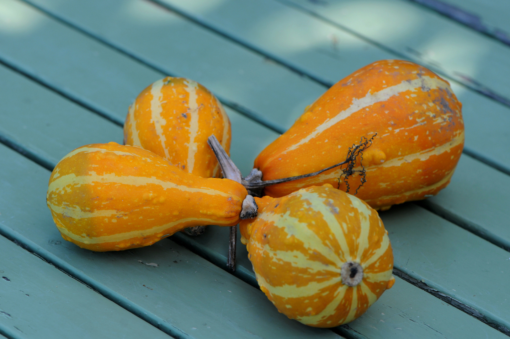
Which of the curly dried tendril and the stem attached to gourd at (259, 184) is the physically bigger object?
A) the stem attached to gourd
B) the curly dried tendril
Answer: A) the stem attached to gourd
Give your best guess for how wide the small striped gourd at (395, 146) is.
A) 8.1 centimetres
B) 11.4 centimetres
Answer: A) 8.1 centimetres
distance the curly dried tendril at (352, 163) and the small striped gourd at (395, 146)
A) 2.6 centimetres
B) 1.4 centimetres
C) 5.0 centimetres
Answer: A) 2.6 centimetres
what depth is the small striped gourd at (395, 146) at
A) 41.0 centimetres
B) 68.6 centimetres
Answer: A) 41.0 centimetres
